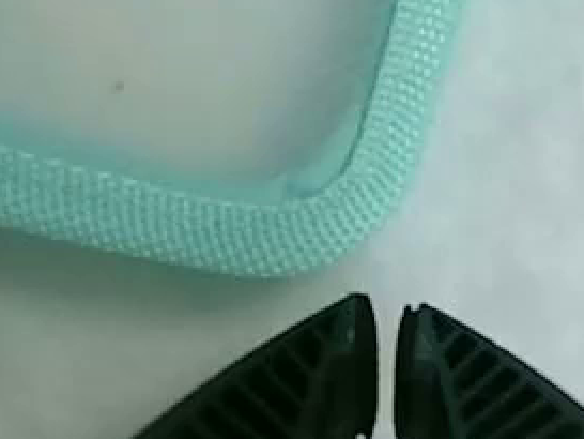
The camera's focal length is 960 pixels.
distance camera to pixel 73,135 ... 16.3 centimeters
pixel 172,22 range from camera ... 16.4 centimeters
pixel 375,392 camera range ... 14.0 centimeters
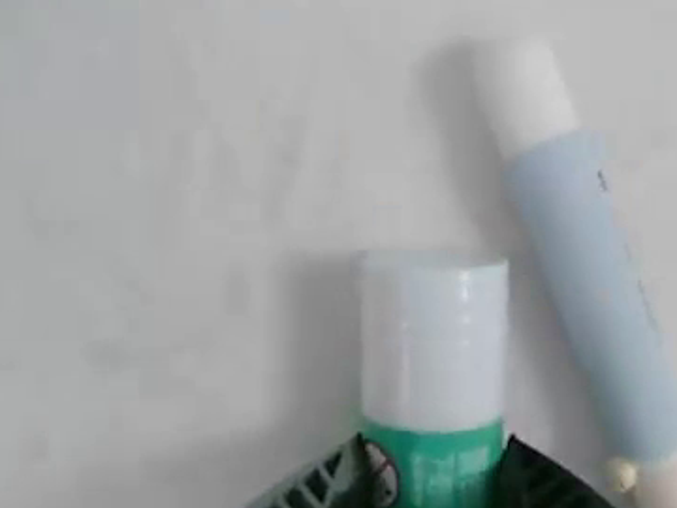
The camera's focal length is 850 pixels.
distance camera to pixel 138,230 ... 13.8 centimeters
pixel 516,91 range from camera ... 13.4 centimeters
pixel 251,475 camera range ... 14.3 centimeters
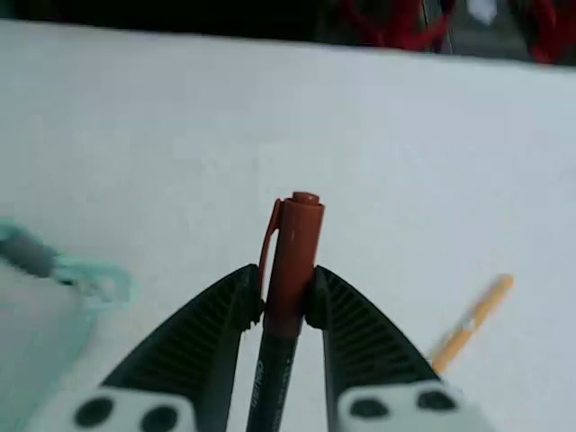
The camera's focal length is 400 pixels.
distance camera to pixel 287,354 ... 13.7 centimeters
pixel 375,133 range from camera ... 42.0 centimeters
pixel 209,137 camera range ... 39.3 centimeters
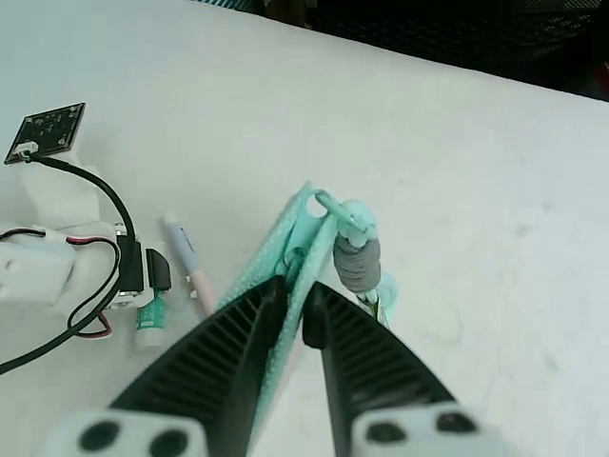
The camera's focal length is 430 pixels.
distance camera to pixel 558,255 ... 32.2 centimeters
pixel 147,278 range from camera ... 26.2 centimeters
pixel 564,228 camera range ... 32.9 centimeters
